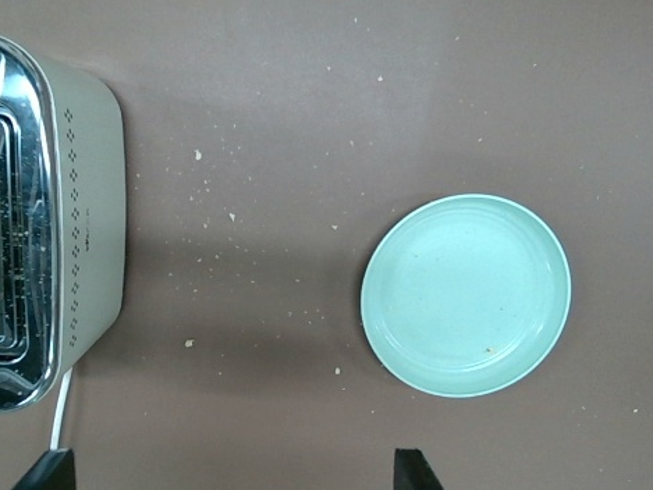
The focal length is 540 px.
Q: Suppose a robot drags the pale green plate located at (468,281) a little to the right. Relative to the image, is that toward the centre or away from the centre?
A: away from the centre
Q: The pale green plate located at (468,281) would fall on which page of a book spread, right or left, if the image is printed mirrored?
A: left
